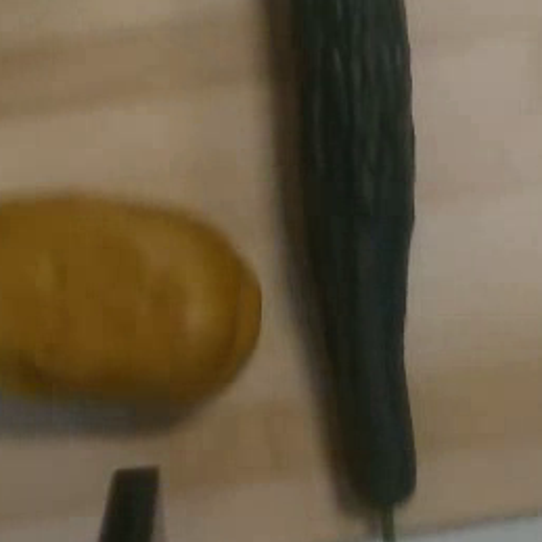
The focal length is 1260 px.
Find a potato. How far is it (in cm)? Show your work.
Location: (95, 302)
Edge pixels: (85, 402), (106, 196)
Apparent span = √((106 - 85)² + (402 - 196)²) = 207 px
Actual span ≈ 5.8 cm
Depth = focal length × actual span / apparent span = 1260 × 5.8 / 207 = 35.3 cm
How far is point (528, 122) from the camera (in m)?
0.39
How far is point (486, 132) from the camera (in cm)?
38.9
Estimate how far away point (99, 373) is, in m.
0.34
